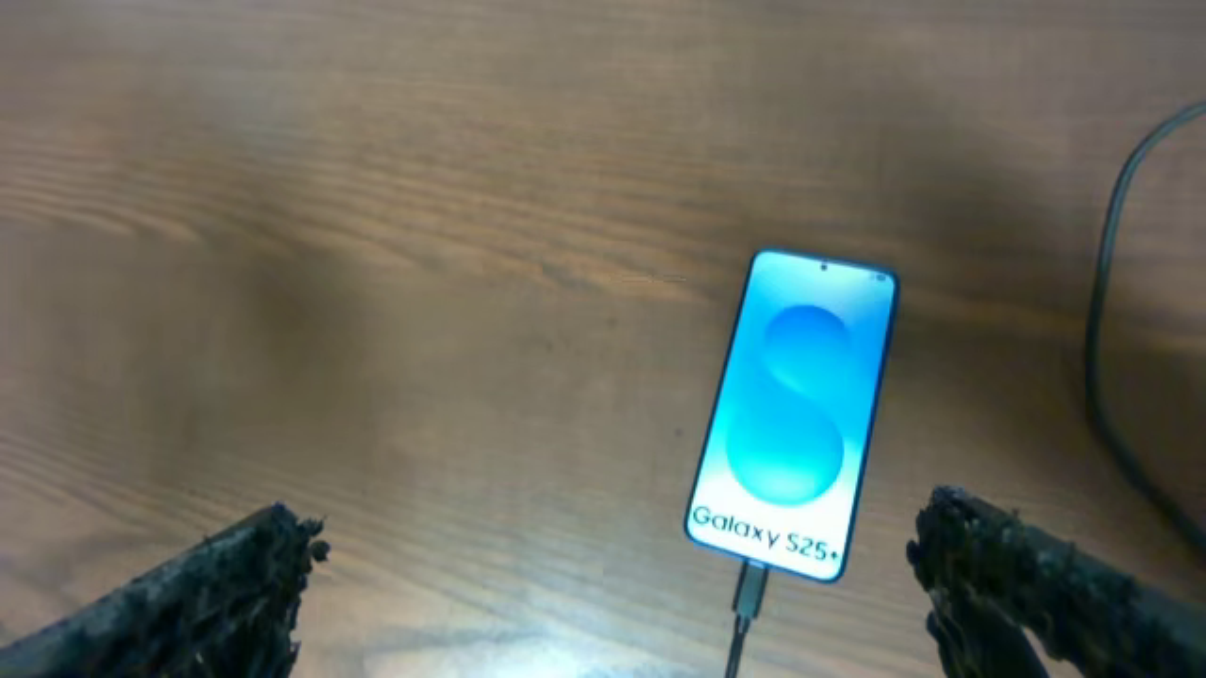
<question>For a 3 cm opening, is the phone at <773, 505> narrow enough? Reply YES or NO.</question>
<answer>NO.</answer>
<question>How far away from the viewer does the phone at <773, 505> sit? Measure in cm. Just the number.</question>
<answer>29.2</answer>
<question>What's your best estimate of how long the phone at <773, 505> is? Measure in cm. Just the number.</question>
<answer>15.6</answer>
